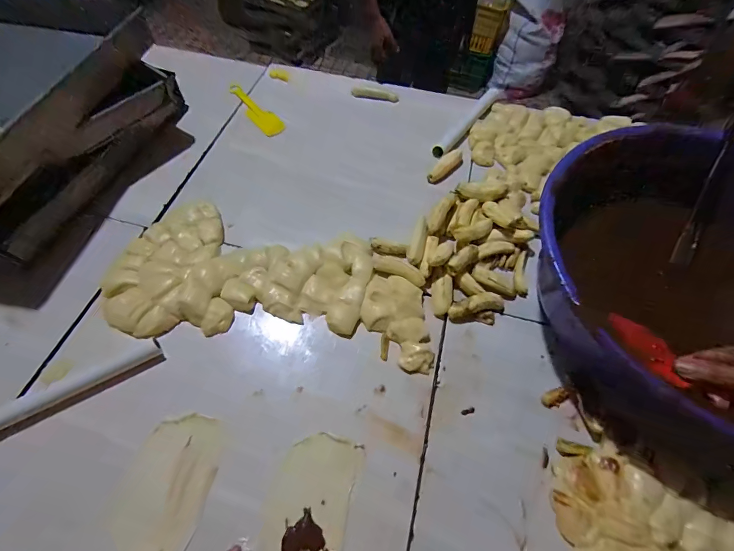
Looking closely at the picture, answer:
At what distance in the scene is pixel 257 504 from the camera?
1.297 feet

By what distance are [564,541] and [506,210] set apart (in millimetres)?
449

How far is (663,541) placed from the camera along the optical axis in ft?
1.242

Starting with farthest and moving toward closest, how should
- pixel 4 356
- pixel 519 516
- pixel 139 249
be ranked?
1. pixel 4 356
2. pixel 139 249
3. pixel 519 516

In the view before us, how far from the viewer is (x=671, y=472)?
0.405 meters

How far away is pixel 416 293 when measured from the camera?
51.1cm

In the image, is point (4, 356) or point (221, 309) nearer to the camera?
point (221, 309)

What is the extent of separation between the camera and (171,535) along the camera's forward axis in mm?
381

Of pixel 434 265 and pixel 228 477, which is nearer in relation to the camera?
pixel 228 477

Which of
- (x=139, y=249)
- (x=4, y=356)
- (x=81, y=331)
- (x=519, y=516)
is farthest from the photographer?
(x=4, y=356)

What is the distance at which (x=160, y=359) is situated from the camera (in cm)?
46.8

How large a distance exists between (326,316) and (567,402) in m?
0.340

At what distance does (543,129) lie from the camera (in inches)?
27.64

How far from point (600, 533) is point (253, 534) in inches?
14.68

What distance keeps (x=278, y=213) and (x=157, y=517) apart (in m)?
0.466

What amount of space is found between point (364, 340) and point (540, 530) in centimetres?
29.1

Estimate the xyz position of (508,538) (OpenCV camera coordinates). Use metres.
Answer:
(0.157, 0.292, 0.393)

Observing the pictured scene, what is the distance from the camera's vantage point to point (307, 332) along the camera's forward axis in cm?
49.7

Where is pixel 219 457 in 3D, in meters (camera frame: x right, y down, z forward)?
(-0.177, 0.218, 0.419)

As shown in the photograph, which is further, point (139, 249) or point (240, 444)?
point (139, 249)

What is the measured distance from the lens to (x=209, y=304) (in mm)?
490

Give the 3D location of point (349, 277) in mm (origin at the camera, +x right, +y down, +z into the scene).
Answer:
(-27, 3, 529)

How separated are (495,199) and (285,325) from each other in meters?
0.410
